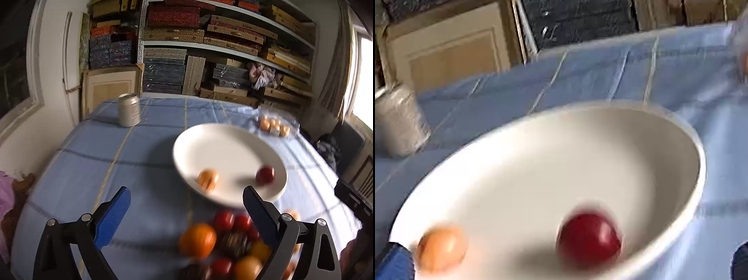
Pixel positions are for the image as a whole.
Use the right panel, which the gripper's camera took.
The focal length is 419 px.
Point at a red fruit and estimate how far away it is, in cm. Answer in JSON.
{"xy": [589, 239], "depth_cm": 25.0}
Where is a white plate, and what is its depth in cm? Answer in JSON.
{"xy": [578, 149], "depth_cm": 40.8}
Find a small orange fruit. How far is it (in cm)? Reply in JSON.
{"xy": [442, 248], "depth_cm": 29.0}
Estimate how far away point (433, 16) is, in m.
1.495
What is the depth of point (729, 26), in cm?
59.2
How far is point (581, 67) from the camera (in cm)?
63.6
